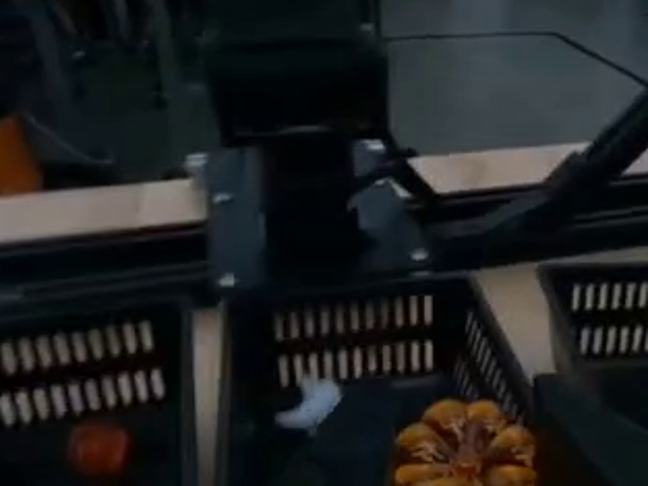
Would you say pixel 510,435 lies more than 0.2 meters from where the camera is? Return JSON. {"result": false}
